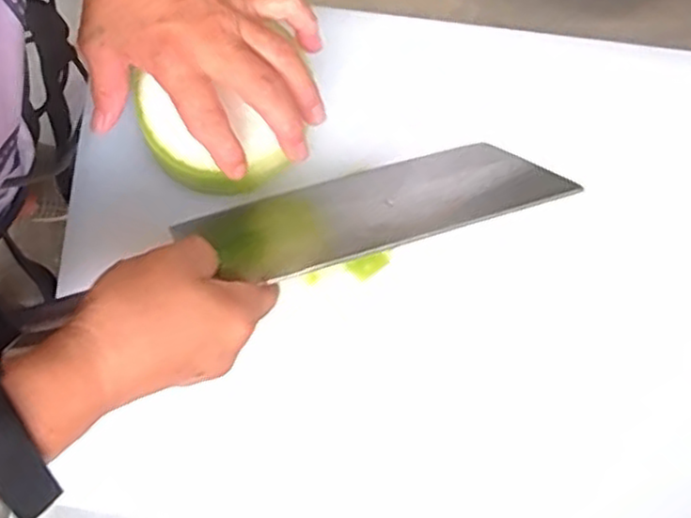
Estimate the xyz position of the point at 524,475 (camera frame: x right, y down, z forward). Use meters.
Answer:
(0.099, 0.127, 0.493)

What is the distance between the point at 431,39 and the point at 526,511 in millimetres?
302

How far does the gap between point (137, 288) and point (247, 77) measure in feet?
0.428

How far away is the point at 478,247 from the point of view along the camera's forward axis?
0.495 meters

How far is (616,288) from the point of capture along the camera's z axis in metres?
0.521

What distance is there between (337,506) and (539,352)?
0.160 meters

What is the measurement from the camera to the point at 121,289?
12.12 inches

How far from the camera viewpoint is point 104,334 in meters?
0.295

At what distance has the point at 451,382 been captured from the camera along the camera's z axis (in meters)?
0.494

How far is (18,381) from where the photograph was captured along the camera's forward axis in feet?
0.889

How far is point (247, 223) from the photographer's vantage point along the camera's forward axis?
0.441m

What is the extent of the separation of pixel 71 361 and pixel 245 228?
0.169 metres

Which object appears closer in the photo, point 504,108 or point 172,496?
point 172,496

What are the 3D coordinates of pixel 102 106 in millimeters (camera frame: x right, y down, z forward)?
(-138, -87, 390)

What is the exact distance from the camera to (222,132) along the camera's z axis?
37.7 cm

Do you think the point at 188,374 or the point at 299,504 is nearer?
the point at 188,374

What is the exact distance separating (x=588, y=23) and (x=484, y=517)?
332 millimetres

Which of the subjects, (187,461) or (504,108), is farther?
(504,108)

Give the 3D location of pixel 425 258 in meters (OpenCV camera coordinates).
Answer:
(0.045, -0.002, 0.484)

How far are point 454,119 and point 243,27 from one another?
0.188 metres

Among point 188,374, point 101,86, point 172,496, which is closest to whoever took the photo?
point 188,374

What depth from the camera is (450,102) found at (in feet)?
1.684

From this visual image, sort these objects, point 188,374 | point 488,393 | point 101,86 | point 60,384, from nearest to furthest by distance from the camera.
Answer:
point 60,384 < point 188,374 < point 101,86 < point 488,393
